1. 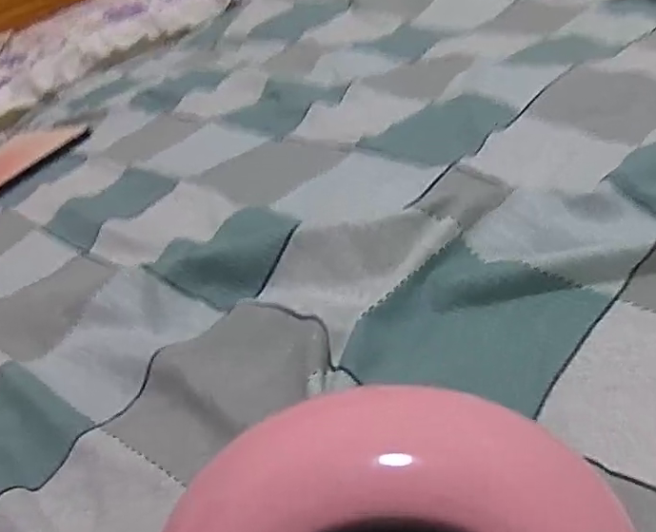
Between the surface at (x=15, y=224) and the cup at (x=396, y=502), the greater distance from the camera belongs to the surface at (x=15, y=224).
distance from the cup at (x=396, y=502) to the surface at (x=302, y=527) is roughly 0.5 inches
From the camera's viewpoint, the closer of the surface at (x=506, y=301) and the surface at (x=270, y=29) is the surface at (x=506, y=301).
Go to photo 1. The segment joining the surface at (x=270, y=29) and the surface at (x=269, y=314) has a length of 26.7 inches.
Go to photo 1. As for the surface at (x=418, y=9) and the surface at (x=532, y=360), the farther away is the surface at (x=418, y=9).
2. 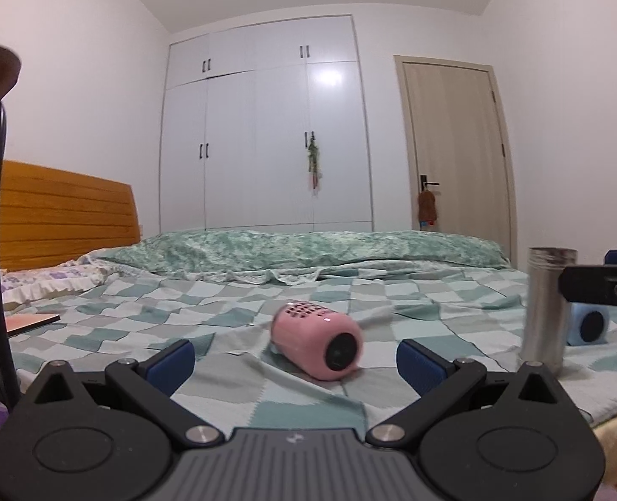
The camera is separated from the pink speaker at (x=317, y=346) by 13.4 inches.
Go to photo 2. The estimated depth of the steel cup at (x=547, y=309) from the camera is 10.9 inches.
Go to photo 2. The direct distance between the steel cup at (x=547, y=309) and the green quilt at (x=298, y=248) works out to 41.4 inches.
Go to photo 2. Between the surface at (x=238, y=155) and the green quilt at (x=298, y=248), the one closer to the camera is the green quilt at (x=298, y=248).
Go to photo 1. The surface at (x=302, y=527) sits 3.4 inches from the camera.
